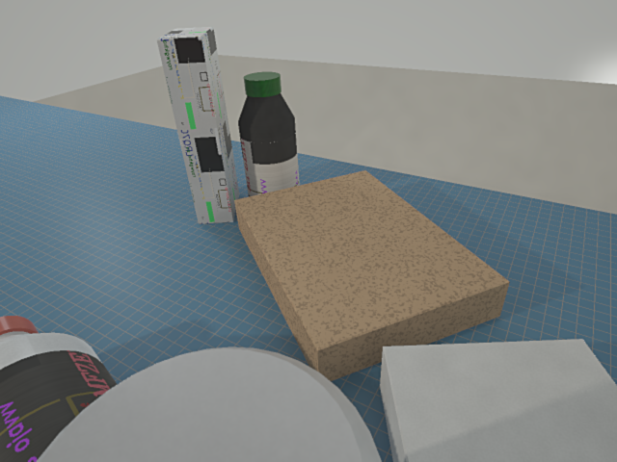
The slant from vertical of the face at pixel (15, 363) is 85°.
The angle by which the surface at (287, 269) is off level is 0°.
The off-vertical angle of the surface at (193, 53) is 0°.
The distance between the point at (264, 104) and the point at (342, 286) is 17 centimetres.
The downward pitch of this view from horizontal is 33°.
